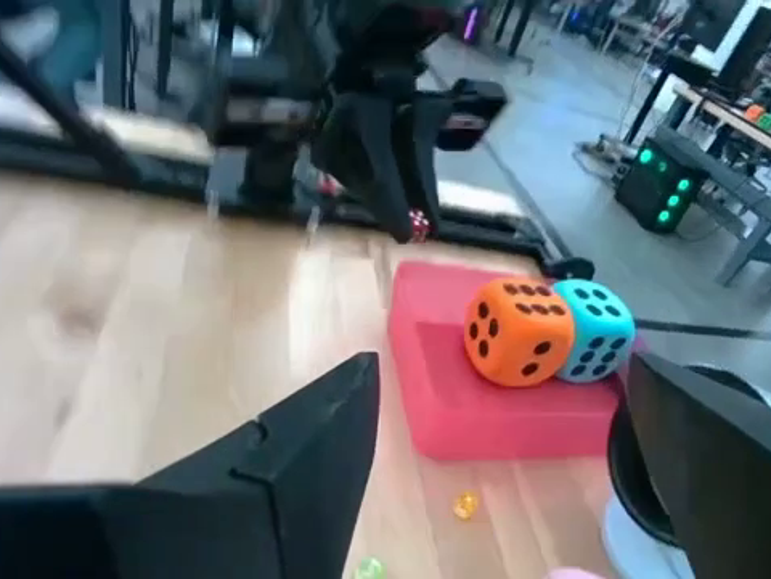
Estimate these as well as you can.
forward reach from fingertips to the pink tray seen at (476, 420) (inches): 9.0
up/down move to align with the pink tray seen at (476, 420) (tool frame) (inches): down: 6.8
